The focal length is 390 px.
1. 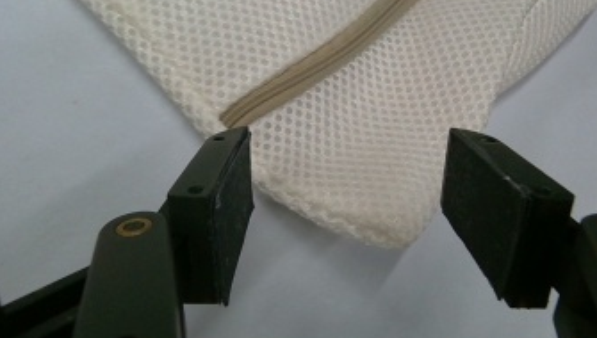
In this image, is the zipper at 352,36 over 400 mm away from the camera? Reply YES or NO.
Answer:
NO
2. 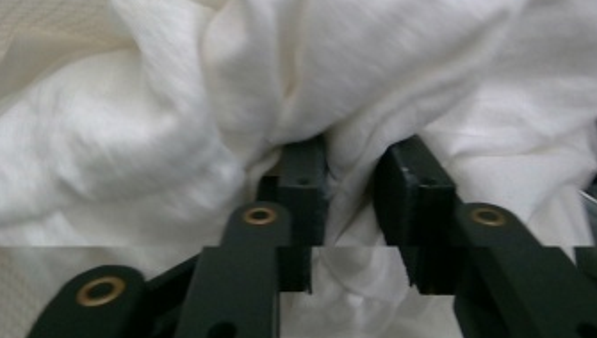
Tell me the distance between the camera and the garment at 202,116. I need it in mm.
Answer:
about 87 mm
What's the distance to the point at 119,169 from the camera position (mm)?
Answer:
about 91 mm
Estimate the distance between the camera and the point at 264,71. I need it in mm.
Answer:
about 85 mm
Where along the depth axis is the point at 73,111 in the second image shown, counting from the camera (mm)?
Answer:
about 97 mm
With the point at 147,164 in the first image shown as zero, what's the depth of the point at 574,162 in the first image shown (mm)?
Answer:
about 43 mm
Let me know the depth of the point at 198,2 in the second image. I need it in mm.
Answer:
about 93 mm
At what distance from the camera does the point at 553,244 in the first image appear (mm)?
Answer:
about 72 mm
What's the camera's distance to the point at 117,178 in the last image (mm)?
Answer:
about 93 mm
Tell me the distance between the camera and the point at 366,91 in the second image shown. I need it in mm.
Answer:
about 86 mm
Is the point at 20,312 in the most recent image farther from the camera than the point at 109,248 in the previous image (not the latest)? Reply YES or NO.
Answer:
YES
